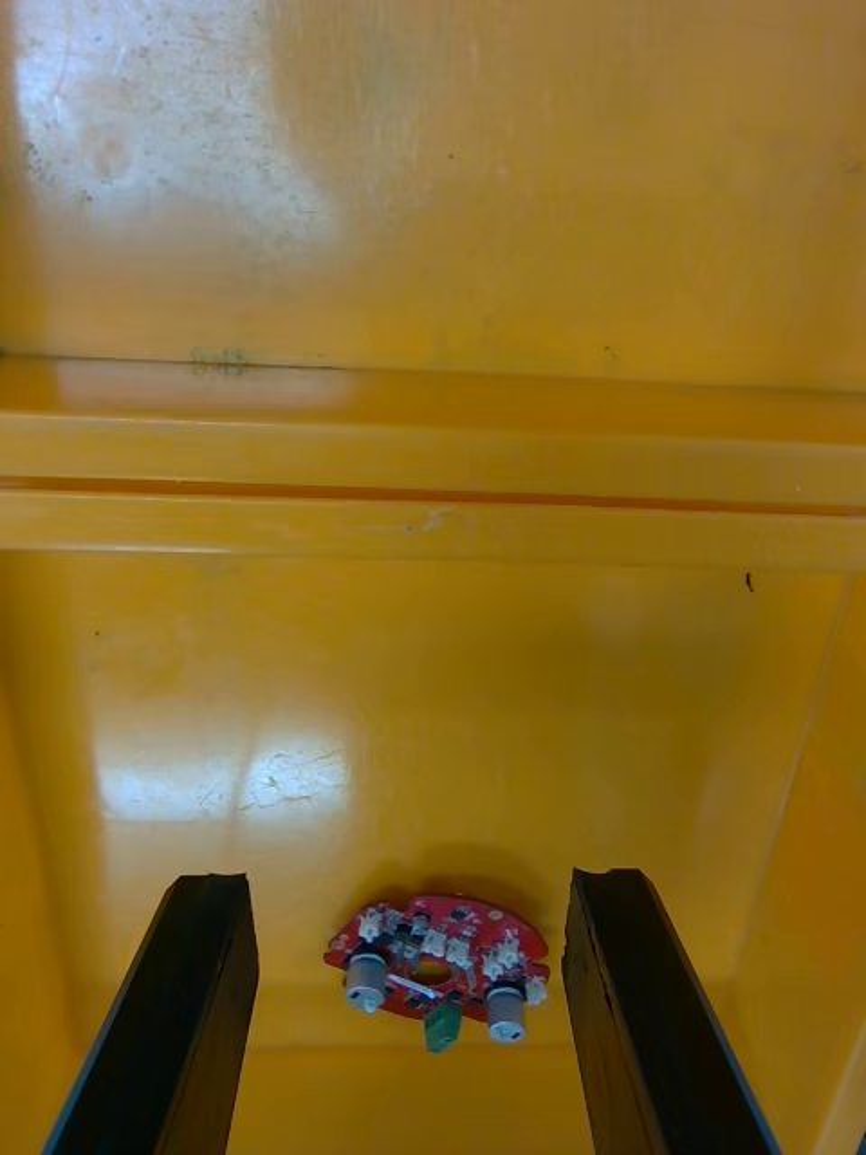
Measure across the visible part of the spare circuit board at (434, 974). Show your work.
Real span ~ 8.7 cm
Opposite edges: (345, 974), (547, 974)
Span in the image = 547 - 345 = 202 px
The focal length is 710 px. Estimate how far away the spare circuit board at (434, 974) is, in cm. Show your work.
Depth = focal length * real span / span in the image = 710 * 8.7 / 202 = 30.6 cm
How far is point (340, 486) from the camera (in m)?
0.17
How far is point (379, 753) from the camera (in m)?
0.27
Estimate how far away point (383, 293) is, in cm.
21.3
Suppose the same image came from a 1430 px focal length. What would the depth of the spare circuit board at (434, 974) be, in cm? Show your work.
Depth = focal length * real span / span in the image = 1430 * 8.7 / 202 = 61.6 cm
